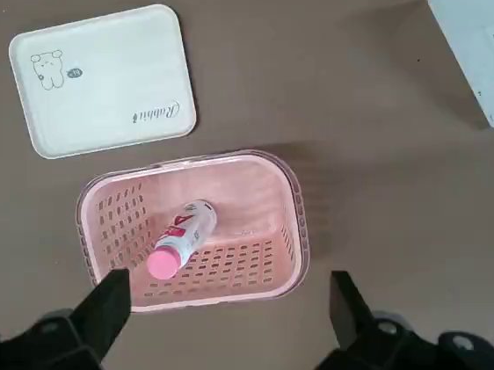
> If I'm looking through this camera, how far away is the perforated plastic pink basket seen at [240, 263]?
54.3 cm
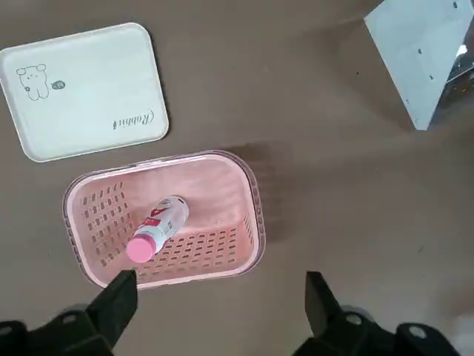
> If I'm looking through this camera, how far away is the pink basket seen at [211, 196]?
59.9 cm
